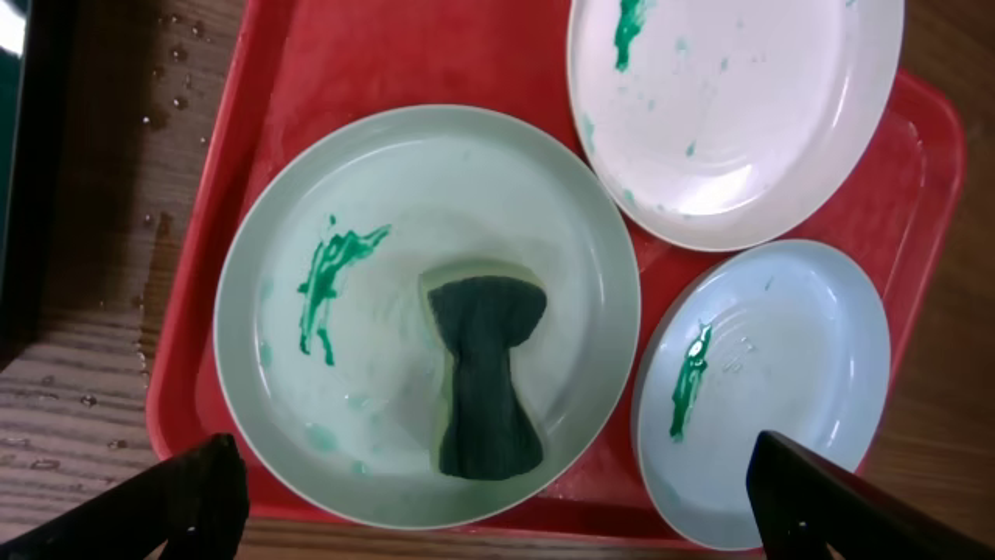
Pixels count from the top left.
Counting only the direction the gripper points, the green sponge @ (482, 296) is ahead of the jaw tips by 4 in.
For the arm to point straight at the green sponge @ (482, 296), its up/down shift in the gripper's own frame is 1 in down.
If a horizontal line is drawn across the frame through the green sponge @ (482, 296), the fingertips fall below it.
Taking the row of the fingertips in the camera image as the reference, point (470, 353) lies above it.
